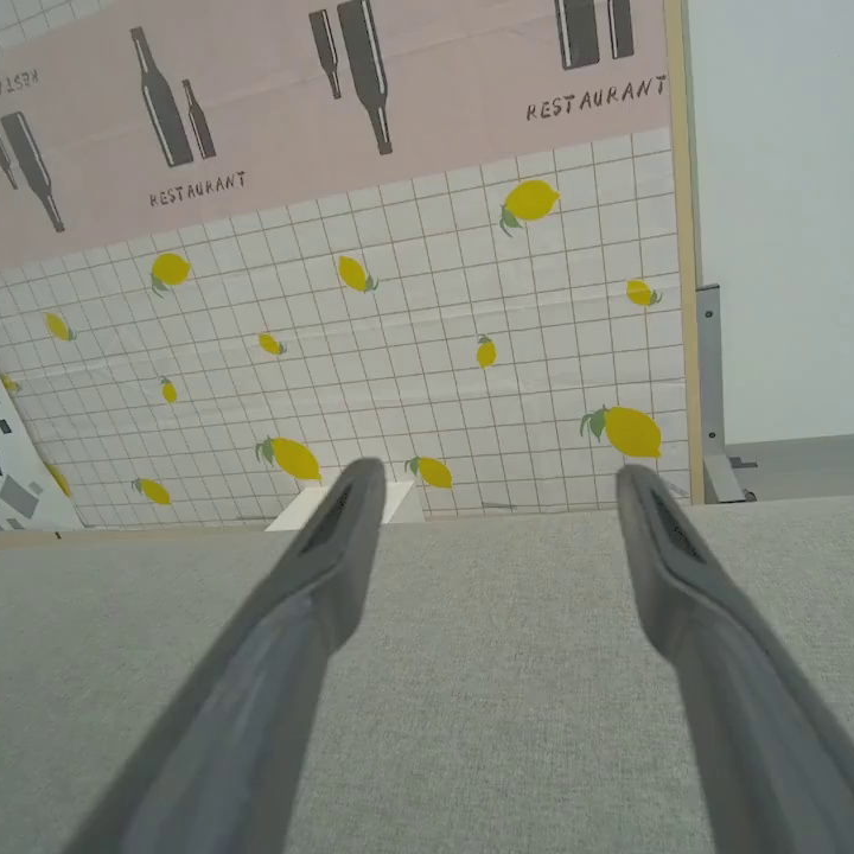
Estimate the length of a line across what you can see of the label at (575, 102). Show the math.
Physical span ≈ 16.6 cm
Edges: (527, 112), (665, 84)
Span in pixels = √((665 - 527)² + (112 - 84)²) = 141 px
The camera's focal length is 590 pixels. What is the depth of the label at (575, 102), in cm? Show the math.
Depth = focal length · physical span / span in pixels = 590 · 16.6 / 141 = 69.5 cm
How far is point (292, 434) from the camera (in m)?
1.001
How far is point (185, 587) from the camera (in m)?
0.421
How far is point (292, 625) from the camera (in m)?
0.075
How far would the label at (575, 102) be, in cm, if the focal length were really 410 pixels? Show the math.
Depth = focal length · physical span / span in pixels = 410 · 16.6 / 141 = 48.3 cm
